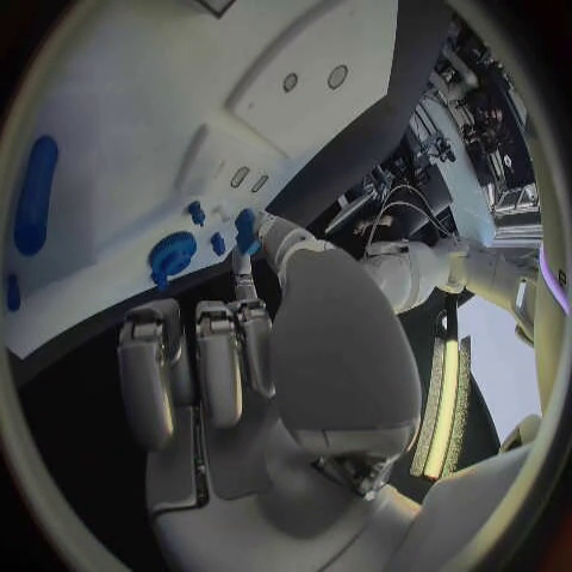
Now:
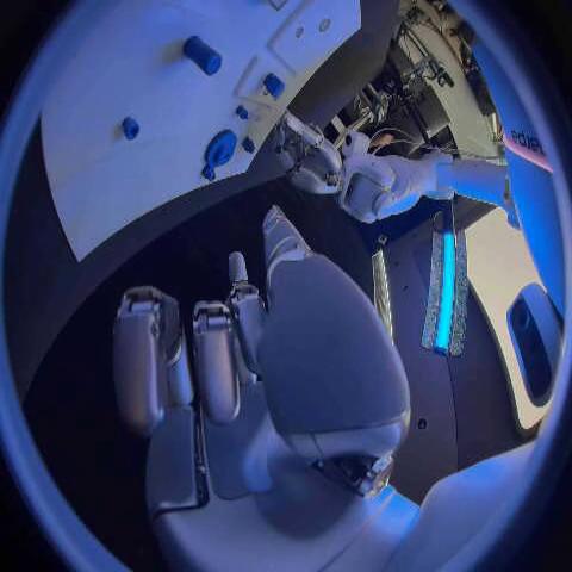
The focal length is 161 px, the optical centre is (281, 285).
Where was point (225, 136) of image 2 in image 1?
[176, 242]
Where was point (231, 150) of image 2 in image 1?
[187, 258]
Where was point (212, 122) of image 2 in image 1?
[149, 227]
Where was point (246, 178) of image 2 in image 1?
[225, 264]
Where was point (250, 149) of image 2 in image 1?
[219, 250]
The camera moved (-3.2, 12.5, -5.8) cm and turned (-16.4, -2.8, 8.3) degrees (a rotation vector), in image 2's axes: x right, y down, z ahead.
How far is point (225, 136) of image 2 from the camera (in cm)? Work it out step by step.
Match in image 1: (176, 242)
Lens distortion: too large to triangulate
Depth by eye ≈ 20.3 cm
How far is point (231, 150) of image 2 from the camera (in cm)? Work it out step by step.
Match in image 1: (187, 258)
Lens distortion: too large to triangulate
Depth by eye ≈ 23.4 cm
